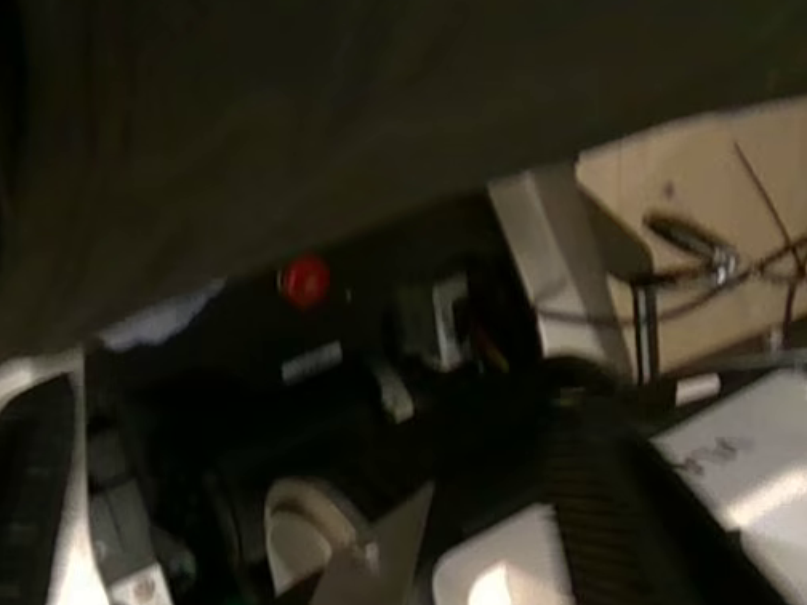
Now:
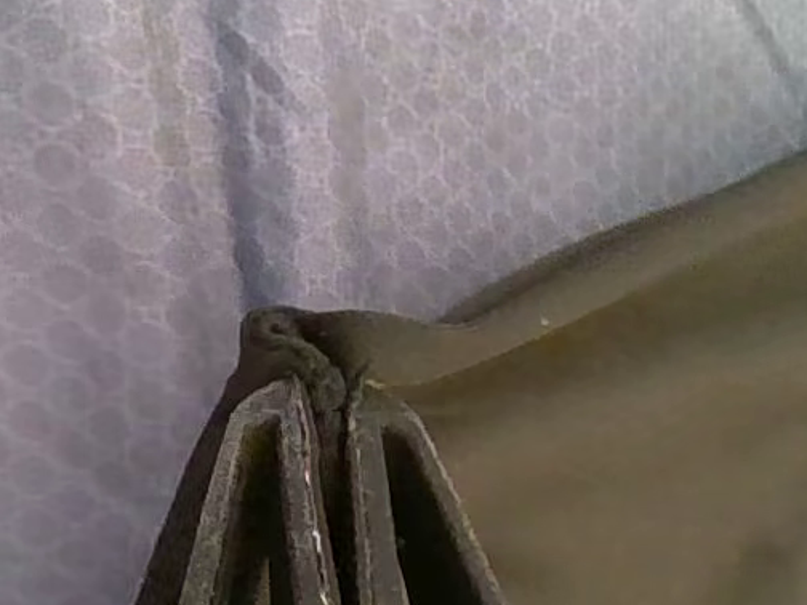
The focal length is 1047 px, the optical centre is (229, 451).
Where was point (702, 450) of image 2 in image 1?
out of view
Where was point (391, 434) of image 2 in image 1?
moved
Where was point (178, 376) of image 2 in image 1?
out of view
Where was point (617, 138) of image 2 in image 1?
out of view
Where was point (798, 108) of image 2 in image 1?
out of view
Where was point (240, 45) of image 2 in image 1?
out of view
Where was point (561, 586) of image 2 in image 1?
out of view
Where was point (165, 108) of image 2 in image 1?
out of view
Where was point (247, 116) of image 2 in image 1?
out of view
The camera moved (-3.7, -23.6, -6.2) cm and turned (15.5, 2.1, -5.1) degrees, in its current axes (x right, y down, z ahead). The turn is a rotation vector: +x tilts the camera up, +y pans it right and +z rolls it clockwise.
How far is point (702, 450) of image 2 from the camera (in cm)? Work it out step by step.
Same point in image 1: out of view, so can't triangulate
Estimated depth ~ 24.1 cm
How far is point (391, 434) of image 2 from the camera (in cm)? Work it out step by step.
Same point in image 1: it moved, so can't triangulate
Estimated depth ~ 12.0 cm
